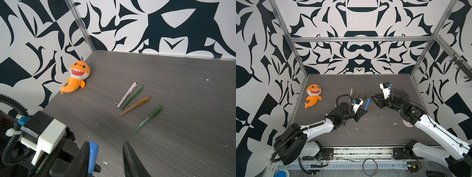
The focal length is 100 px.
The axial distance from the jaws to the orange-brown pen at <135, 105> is two hundred seventy millimetres.
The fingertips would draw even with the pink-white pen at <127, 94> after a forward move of three hundred thirty millimetres.
